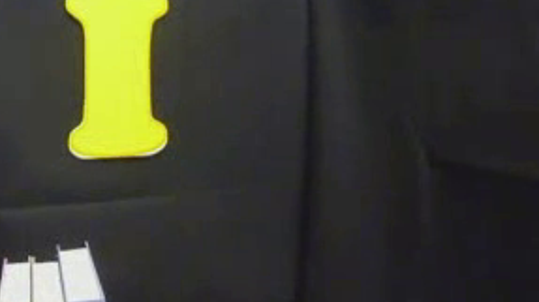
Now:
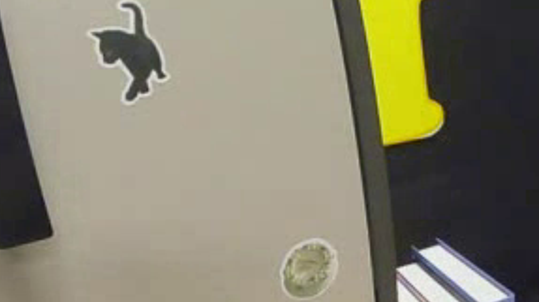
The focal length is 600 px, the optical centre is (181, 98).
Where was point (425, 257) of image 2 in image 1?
[62, 258]
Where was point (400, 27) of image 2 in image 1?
[127, 44]
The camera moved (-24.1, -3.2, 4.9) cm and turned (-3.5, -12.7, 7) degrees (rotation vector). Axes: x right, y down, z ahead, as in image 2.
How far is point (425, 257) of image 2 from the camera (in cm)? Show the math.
In image 1: (62, 258)
Lens distortion: too large to triangulate
Depth by eye ≈ 62.0 cm
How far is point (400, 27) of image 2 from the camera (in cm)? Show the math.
In image 1: (127, 44)
Lens distortion: too large to triangulate
Depth by eye ≈ 89.3 cm
